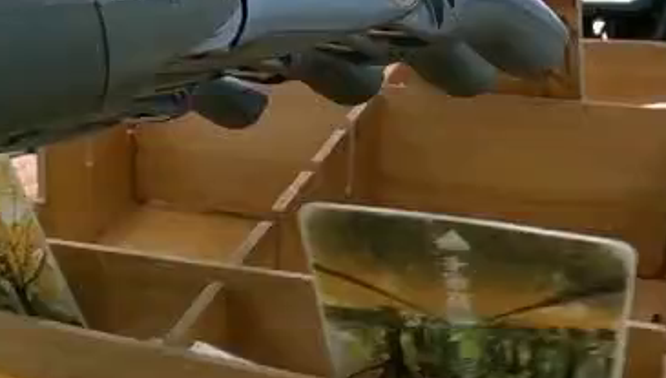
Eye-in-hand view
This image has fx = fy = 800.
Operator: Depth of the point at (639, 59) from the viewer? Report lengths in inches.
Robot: approximately 9.3 in
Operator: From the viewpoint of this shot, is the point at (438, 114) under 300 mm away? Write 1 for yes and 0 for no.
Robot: 1
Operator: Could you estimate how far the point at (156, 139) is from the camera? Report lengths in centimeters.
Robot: approximately 29.1 cm
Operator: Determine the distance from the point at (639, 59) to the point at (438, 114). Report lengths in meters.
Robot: approximately 0.061 m
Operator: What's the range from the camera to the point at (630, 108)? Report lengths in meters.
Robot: approximately 0.220 m
